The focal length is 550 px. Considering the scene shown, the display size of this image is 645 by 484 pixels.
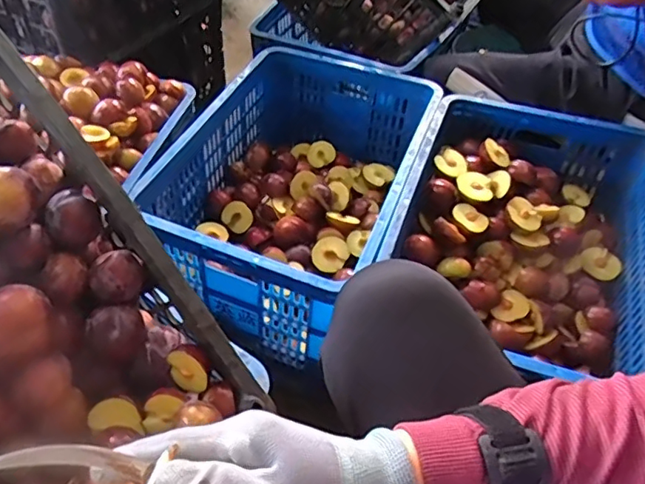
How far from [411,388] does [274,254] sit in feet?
1.588

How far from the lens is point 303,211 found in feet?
3.295

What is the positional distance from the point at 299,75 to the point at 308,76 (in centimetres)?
2.0

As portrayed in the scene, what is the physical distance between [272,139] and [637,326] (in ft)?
2.657

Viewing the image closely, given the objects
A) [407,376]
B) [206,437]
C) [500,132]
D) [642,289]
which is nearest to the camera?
[206,437]

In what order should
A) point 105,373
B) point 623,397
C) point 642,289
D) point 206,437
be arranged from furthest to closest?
point 642,289 > point 105,373 > point 623,397 > point 206,437

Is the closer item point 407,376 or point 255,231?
point 407,376

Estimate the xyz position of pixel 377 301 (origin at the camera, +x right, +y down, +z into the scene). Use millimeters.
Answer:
(49, 53, 499)

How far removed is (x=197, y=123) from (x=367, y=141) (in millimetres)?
414

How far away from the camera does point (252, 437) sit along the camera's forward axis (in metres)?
0.279

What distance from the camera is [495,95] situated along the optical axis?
40.59 inches

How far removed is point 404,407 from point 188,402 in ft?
0.647

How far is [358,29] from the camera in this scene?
1.210 meters

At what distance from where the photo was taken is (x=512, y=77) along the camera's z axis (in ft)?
3.386

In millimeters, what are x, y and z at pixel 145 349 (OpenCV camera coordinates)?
(-177, 108, 542)

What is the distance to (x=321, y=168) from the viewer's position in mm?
1136

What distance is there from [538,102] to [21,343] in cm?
90.8

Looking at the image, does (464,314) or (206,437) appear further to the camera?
(464,314)

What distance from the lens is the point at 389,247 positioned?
757 millimetres

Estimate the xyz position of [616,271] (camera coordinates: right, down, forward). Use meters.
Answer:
(0.486, 0.050, 0.957)

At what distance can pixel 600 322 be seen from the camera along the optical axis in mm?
884

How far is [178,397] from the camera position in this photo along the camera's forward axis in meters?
0.512

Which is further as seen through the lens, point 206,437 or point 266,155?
point 266,155
